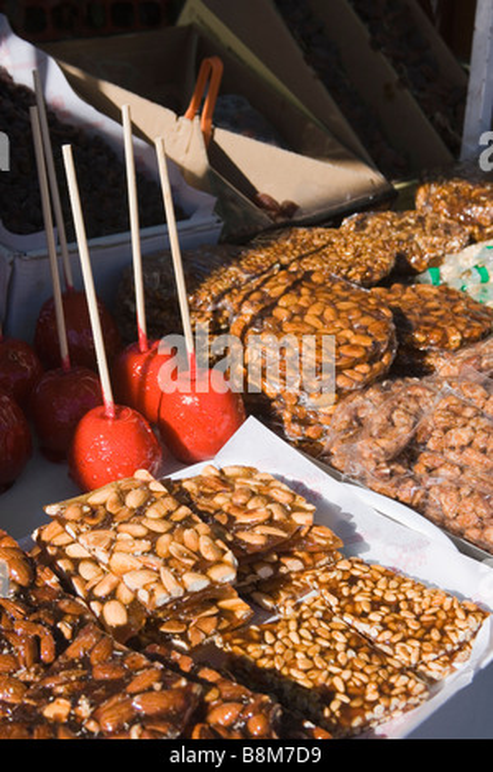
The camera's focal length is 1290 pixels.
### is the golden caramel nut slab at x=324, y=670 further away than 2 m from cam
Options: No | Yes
No

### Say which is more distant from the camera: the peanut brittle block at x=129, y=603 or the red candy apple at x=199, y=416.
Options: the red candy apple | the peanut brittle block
the red candy apple

